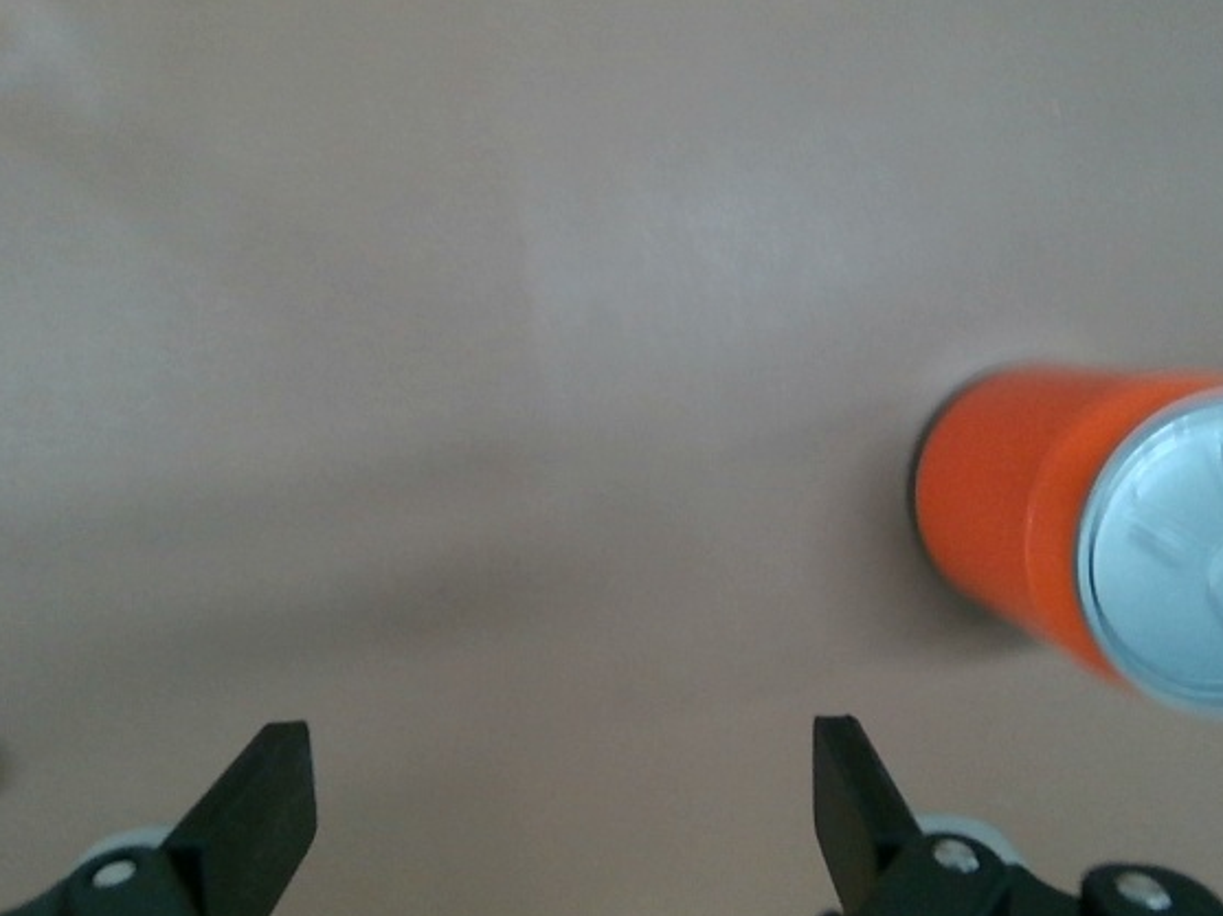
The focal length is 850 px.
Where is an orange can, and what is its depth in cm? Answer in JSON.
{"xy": [1129, 515], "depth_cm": 42.5}
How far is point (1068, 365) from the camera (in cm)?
57.4
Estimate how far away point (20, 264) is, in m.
0.588
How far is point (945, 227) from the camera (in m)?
0.604
